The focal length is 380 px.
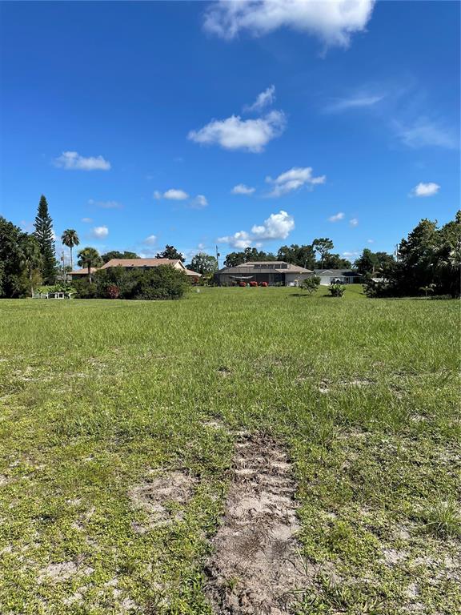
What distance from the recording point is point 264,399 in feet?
14.6

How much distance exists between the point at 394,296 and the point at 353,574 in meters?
34.5

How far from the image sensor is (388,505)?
2.49 meters

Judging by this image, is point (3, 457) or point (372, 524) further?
point (3, 457)

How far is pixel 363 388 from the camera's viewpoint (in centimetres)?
471

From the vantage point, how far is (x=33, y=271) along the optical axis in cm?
4144

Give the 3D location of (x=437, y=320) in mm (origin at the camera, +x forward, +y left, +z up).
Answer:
(10672, -5738, -366)

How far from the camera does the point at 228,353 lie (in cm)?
693

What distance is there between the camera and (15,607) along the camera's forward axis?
6.04ft

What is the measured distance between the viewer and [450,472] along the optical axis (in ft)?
9.43

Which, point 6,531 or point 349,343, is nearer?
point 6,531

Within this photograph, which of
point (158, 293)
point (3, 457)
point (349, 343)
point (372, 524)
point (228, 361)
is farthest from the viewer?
point (158, 293)

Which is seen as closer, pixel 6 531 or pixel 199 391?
pixel 6 531

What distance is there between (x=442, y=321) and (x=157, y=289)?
89.2 ft

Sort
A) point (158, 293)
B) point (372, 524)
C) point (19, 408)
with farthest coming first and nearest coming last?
1. point (158, 293)
2. point (19, 408)
3. point (372, 524)

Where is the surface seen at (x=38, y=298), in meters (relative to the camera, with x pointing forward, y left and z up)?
(38.78, 19.40, 0.93)

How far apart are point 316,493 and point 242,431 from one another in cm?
117

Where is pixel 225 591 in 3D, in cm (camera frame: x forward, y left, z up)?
(190, 3, -140)

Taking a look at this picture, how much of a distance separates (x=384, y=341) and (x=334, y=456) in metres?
4.91

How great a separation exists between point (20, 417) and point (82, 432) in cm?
97

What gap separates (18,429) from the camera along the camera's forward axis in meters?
3.86

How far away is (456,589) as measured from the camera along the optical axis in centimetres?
188

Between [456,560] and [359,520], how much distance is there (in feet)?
1.69
